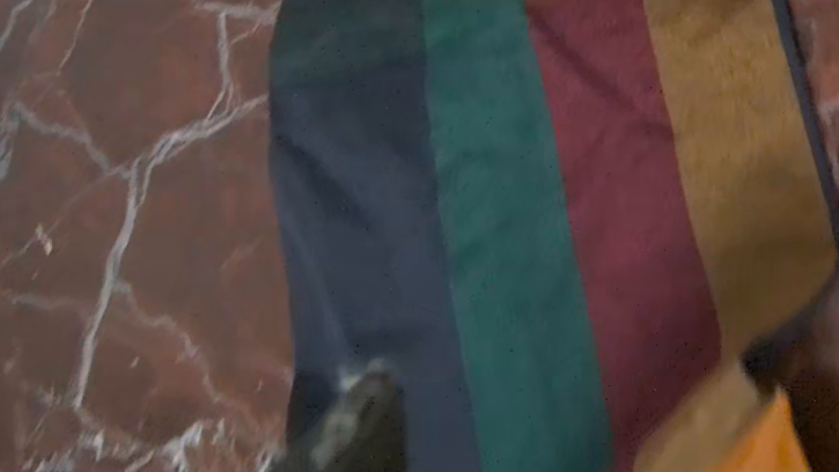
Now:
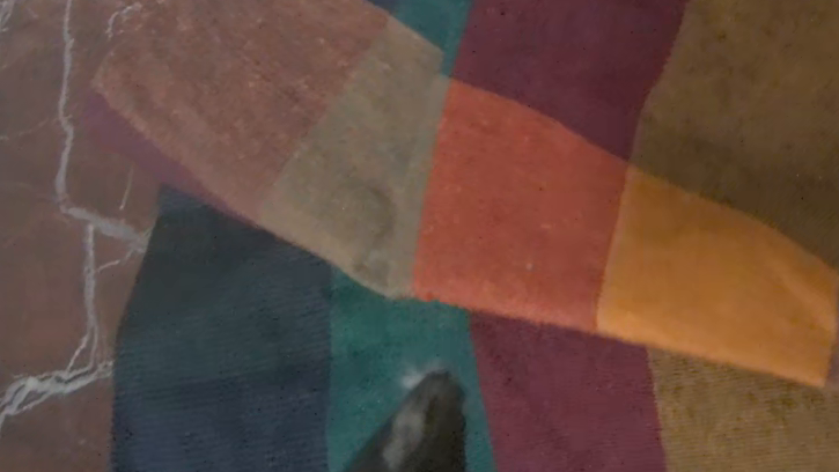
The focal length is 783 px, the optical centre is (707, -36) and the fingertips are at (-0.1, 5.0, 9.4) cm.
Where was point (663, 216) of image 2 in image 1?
out of view
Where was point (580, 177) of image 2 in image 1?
out of view
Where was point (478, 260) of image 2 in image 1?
out of view
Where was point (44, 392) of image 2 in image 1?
[186, 140]
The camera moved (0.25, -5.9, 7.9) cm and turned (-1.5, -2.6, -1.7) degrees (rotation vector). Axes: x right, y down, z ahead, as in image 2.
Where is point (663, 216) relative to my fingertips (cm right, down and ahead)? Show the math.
In image 1: out of view, so can't triangulate
Estimated depth: about 12.3 cm
Right of the camera: about -0.7 cm
Down from the camera: about 3.7 cm
From the fingertips = (right, down, depth) - fingertips = (-0.7, 3.7, 12.3) - (-0.1, 5.0, 9.4) = (-0.6, -1.3, 2.9) cm
Would the fingertips close on that exact spot? no
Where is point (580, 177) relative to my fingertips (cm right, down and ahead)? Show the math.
In image 1: out of view, so can't triangulate
Estimated depth: about 12.7 cm
Right of the camera: about -2.1 cm
Down from the camera: about 3.2 cm
From the fingertips = (right, down, depth) - fingertips = (-2.1, 3.2, 12.7) - (-0.1, 5.0, 9.4) = (-2.0, -1.8, 3.3) cm
Would the fingertips close on that exact spot? no
